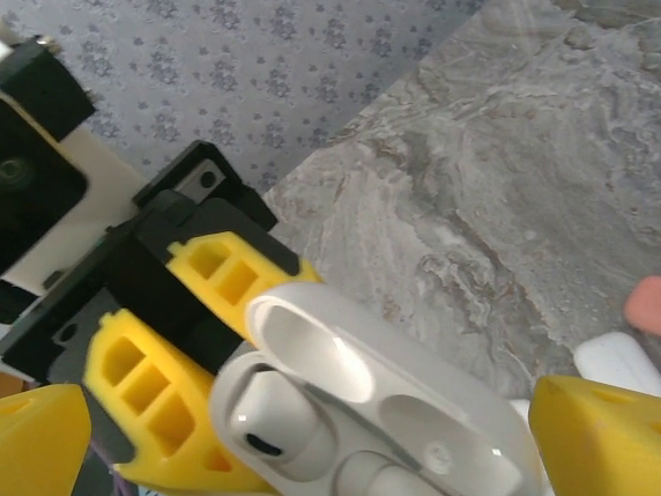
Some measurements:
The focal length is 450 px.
Which statement about distance from the camera is false: the red-orange earbud at <652, 305> is nearer or the open lid at <395, 386> is nearer?
Answer:
The red-orange earbud is nearer
If the image is rotated 180 degrees, which side of the red-orange earbud at <652, 305> does the open lid at <395, 386> end up on: left or right?
Answer:
Right
If this photo were flipped vertically, which side of the open lid at <395, 386> would the red-orange earbud at <652, 305> appear on, left or right?
Answer:
Right
